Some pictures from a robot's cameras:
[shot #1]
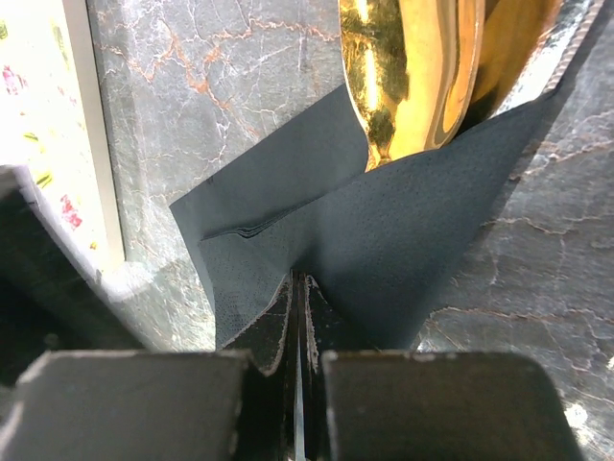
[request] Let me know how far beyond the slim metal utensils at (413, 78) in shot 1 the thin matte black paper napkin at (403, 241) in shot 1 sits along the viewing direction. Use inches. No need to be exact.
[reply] 1
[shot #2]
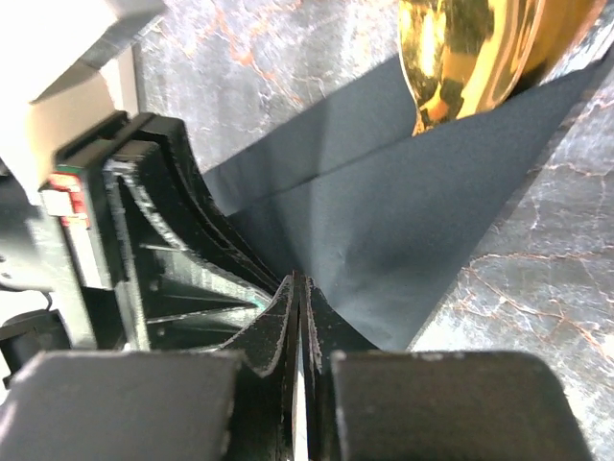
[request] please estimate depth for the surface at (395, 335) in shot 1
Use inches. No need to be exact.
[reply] 5
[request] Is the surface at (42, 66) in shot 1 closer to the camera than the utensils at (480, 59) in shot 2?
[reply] no
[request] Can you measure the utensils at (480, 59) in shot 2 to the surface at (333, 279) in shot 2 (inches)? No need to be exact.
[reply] 4
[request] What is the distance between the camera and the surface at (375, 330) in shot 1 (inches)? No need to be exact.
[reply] 5
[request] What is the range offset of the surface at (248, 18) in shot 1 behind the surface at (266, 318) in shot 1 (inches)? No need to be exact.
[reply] 1
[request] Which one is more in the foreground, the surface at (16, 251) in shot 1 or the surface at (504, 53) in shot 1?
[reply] surface at (504, 53) in shot 1
